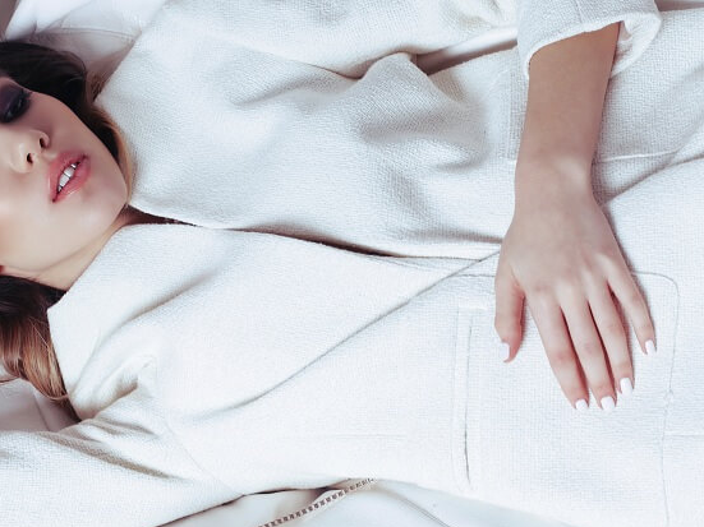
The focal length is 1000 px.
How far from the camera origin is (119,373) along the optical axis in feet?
3.95

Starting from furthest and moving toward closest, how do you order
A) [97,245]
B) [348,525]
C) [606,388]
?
[97,245]
[348,525]
[606,388]

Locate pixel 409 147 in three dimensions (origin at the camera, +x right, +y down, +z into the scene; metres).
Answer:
(0.06, -0.13, 1.10)

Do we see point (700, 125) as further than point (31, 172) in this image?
No

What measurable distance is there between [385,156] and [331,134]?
0.23 feet

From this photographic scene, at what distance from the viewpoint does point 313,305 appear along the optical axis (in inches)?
42.7

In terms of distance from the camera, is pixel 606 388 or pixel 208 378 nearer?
pixel 606 388

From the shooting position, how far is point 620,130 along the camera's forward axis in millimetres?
1054

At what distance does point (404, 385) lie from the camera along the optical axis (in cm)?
99

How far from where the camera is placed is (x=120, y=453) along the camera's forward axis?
1148mm

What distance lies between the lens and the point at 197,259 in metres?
1.18

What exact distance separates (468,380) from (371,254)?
0.20 m

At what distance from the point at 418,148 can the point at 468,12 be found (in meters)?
0.21

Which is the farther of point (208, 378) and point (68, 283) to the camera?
point (68, 283)

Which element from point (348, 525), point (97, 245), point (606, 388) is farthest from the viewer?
point (97, 245)

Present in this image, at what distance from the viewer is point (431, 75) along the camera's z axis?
1.26 metres

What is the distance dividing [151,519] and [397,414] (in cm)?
34

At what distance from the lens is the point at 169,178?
48.8 inches

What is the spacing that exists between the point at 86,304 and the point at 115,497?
0.24 metres

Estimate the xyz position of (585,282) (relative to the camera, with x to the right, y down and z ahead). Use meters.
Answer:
(0.21, 0.02, 0.90)

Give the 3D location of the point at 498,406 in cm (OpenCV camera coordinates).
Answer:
(14, 14, 94)

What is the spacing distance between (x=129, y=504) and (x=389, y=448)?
32 centimetres

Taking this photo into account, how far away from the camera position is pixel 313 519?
111 cm
